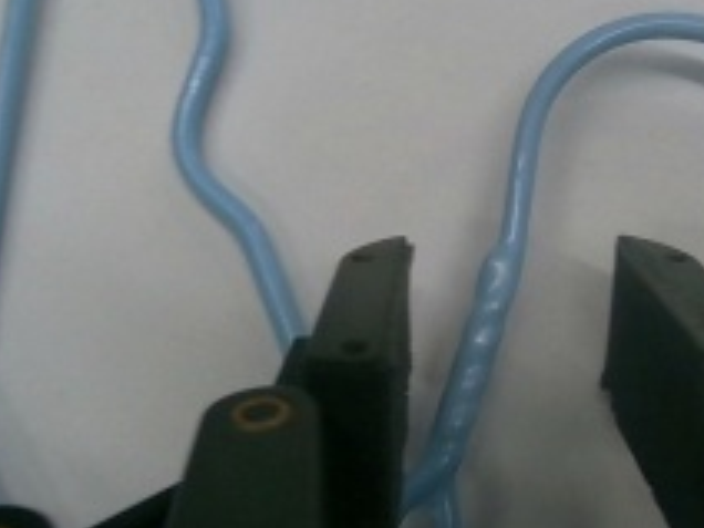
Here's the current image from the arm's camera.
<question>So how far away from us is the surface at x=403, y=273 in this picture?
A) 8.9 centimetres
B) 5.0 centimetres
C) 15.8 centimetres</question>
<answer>A)</answer>
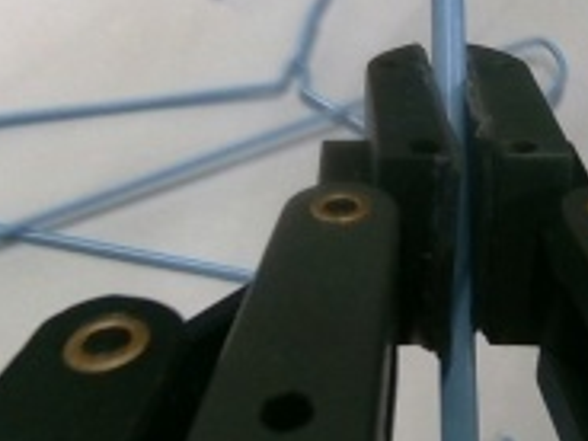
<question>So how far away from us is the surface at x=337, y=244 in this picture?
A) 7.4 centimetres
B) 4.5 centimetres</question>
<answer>A)</answer>
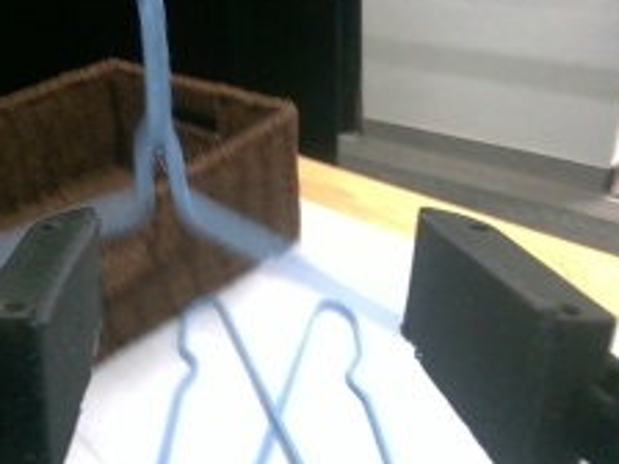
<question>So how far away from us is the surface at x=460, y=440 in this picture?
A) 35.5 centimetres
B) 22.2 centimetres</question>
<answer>A)</answer>
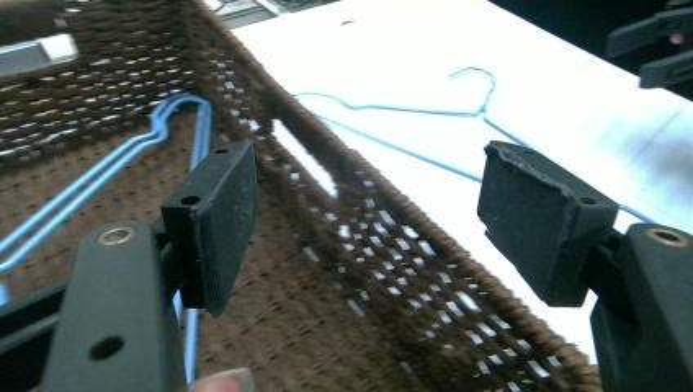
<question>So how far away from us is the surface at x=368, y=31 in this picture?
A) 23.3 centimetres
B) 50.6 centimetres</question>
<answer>B)</answer>
